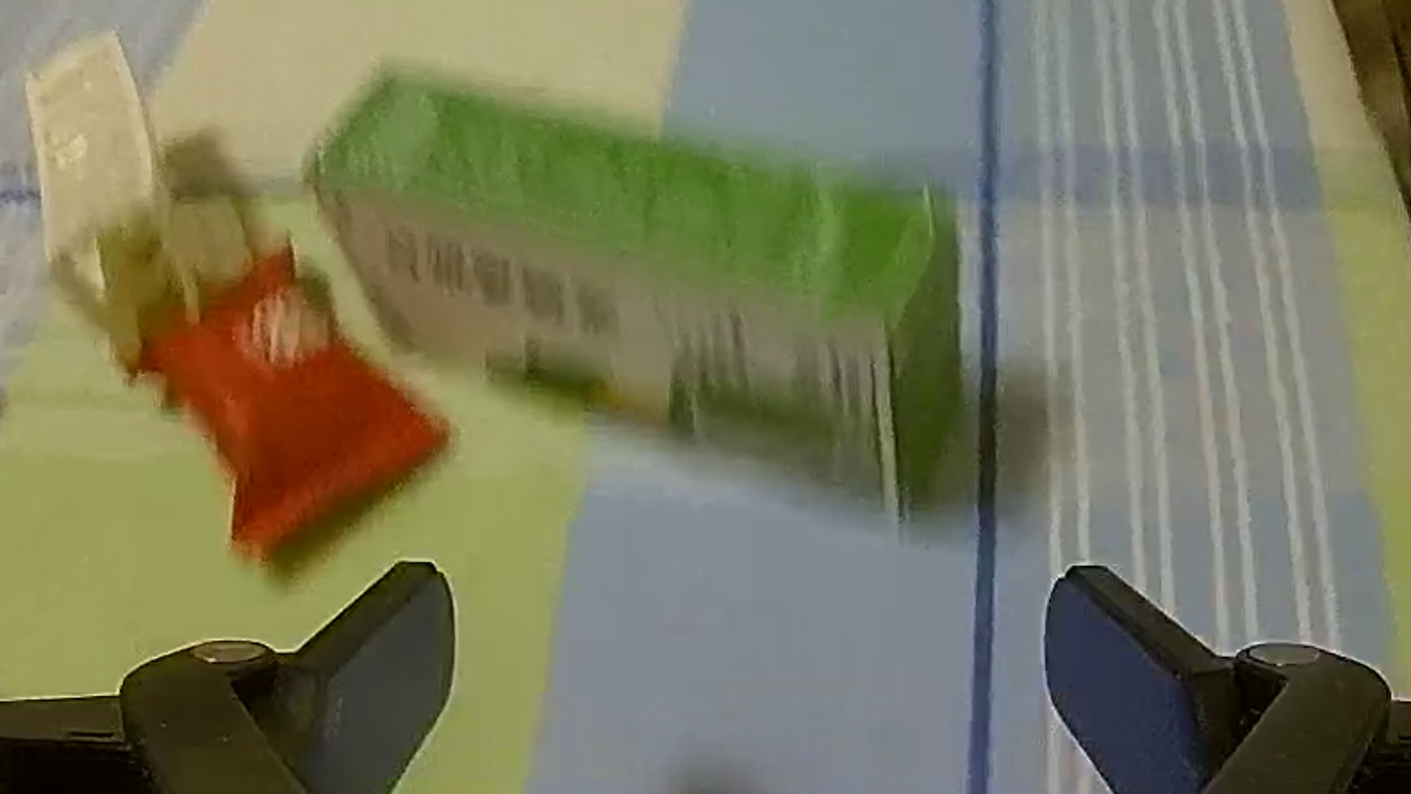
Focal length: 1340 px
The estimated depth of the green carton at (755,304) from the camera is 21.0 cm.
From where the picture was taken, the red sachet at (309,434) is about 25.0 cm away.
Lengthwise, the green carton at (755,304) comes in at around 12.3 cm.
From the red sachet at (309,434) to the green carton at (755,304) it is 9.9 cm.
